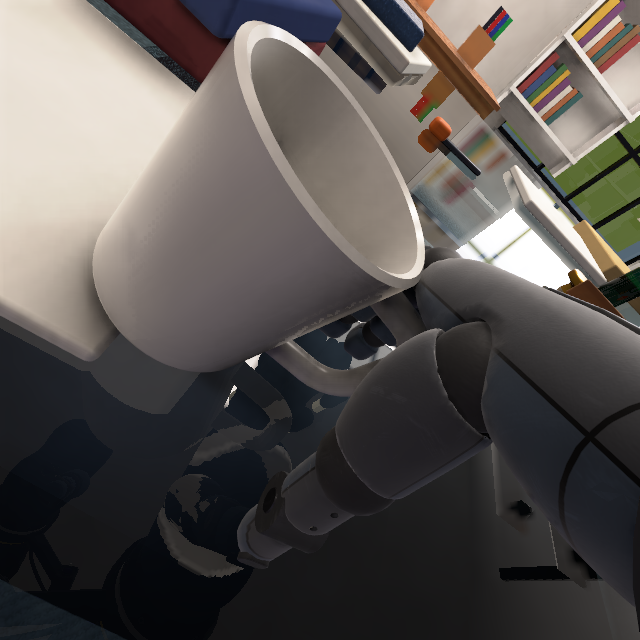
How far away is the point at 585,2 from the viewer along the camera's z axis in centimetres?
256.3

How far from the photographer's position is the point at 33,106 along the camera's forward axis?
141mm

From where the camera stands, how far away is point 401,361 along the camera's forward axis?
0.08 meters

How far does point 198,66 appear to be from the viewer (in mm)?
231

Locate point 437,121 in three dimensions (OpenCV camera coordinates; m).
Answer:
(0.203, -0.343, 0.608)

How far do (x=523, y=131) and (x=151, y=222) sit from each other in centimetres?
371.4

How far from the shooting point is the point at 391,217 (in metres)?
0.12

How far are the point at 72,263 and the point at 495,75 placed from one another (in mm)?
3830

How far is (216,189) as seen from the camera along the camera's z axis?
0.07 m

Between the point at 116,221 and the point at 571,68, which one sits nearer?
the point at 116,221

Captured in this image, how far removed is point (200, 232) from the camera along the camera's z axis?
8.0 cm

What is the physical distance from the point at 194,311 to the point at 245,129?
0.05 metres

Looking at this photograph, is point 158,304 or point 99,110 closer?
point 158,304

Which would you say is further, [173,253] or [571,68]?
[571,68]

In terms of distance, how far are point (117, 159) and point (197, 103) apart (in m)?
0.10

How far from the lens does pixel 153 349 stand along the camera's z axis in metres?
0.11

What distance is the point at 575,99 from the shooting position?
2.64 metres

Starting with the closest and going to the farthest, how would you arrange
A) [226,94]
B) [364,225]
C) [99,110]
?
1. [226,94]
2. [364,225]
3. [99,110]

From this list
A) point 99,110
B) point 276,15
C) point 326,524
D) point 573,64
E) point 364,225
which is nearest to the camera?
point 326,524

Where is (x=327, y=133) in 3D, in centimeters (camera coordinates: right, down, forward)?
(0.3, -6.5, 12.3)

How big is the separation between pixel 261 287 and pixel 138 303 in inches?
1.70

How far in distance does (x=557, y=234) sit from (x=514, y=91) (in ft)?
8.31

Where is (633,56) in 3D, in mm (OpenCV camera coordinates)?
(2238, -1881, 2509)
